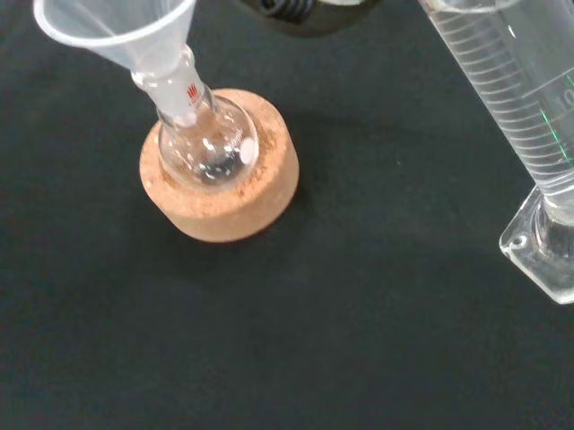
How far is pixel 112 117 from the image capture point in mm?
343

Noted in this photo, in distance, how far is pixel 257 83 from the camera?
331 millimetres

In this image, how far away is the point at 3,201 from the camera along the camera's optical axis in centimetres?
33.0

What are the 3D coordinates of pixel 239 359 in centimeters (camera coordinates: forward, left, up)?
(25.4, 2.3, -6.7)

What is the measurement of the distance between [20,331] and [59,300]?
0.024 meters

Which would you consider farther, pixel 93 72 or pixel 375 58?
pixel 93 72

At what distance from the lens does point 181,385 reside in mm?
254

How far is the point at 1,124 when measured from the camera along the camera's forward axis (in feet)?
1.185

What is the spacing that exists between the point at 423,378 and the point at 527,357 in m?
0.043

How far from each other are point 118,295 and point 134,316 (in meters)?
0.016

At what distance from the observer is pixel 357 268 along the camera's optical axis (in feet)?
0.863

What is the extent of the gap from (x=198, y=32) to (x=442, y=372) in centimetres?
26.0

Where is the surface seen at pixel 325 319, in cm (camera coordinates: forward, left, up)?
(25.5, -1.7, -4.8)

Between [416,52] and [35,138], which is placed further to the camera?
[35,138]

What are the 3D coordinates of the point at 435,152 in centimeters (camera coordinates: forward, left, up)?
(28.4, -7.5, 3.3)

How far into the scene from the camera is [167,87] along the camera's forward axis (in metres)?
0.223

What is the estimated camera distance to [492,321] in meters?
0.239

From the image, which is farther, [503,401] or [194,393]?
[194,393]

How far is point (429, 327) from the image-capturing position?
24.3 cm

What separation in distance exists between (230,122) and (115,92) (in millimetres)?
128

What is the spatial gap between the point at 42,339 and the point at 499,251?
0.228 metres

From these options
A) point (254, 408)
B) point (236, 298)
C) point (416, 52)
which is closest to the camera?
point (254, 408)

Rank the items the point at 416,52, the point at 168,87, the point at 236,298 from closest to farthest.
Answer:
the point at 168,87
the point at 236,298
the point at 416,52
